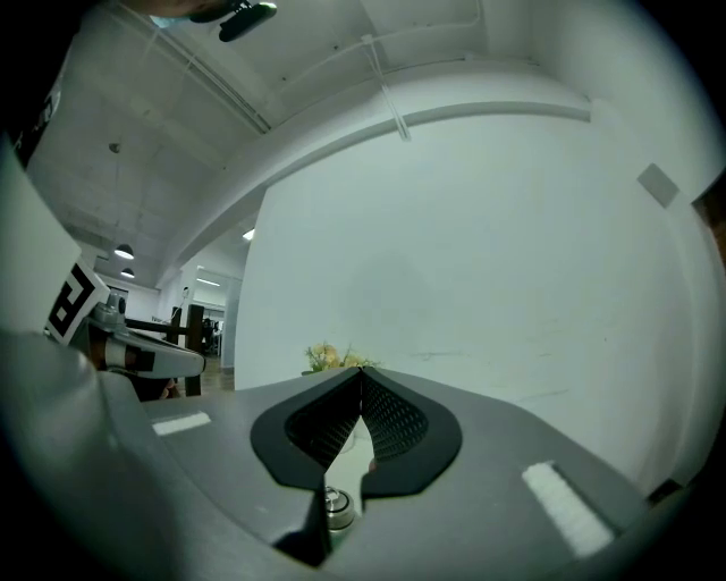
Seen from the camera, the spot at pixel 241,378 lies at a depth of 0.706 m.
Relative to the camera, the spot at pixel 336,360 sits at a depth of 0.421 m.
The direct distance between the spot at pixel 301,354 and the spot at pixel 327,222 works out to 0.544 m.
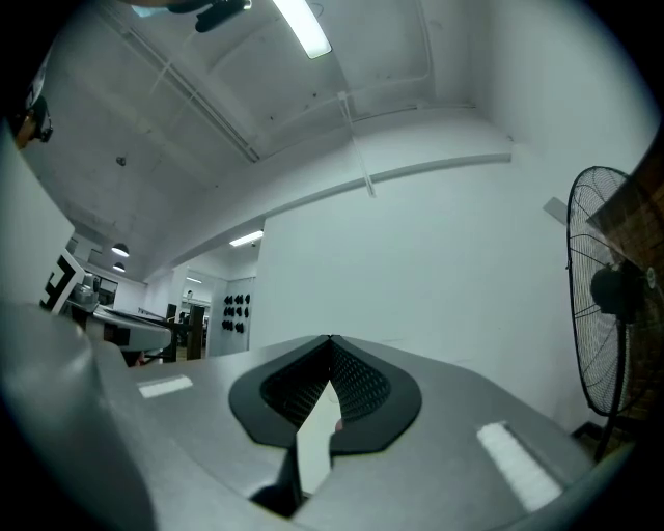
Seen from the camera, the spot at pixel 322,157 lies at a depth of 1.342 m.
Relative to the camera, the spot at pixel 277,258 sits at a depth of 1.146 m.
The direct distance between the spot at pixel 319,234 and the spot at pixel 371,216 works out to 0.377 m.
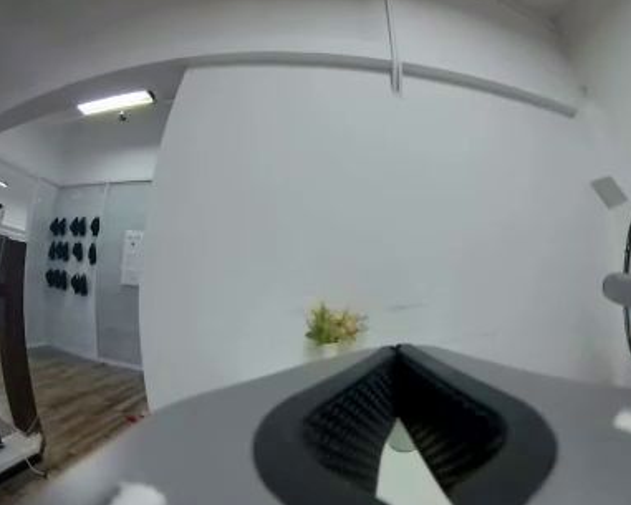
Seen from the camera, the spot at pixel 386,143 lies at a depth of 0.898 m.
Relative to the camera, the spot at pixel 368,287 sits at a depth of 0.852 m.
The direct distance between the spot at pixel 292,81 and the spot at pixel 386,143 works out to 0.494 m.
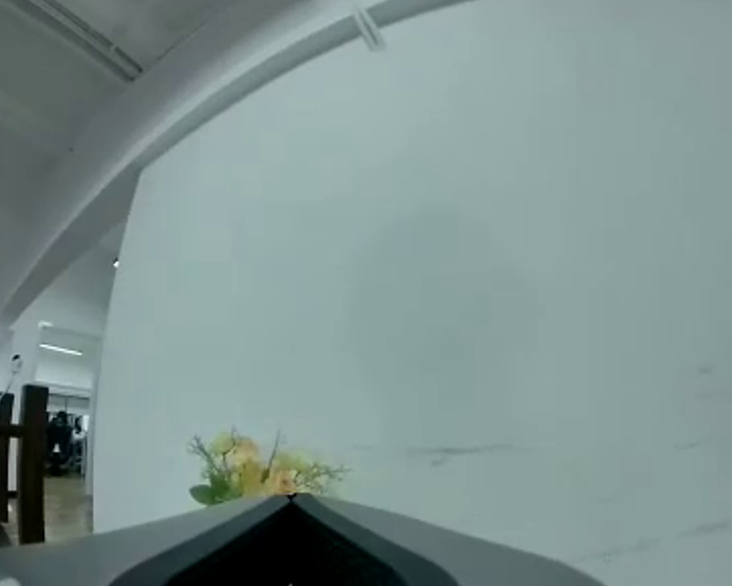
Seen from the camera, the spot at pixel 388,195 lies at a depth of 0.542 m.
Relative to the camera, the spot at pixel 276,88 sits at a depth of 0.815 m.
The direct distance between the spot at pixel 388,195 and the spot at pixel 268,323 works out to 0.311 m.
